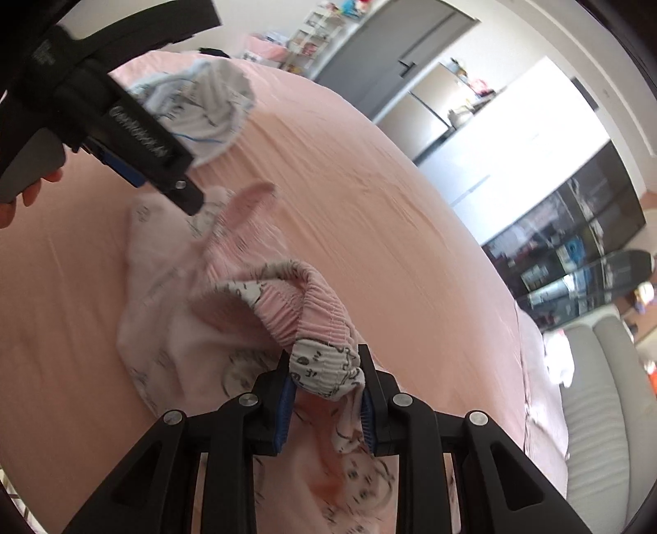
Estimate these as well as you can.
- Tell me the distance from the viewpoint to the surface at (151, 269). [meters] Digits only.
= 0.137
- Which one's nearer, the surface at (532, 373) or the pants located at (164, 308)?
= pants located at (164, 308)
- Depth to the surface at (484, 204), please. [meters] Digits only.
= 1.508
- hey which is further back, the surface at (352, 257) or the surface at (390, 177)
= surface at (390, 177)
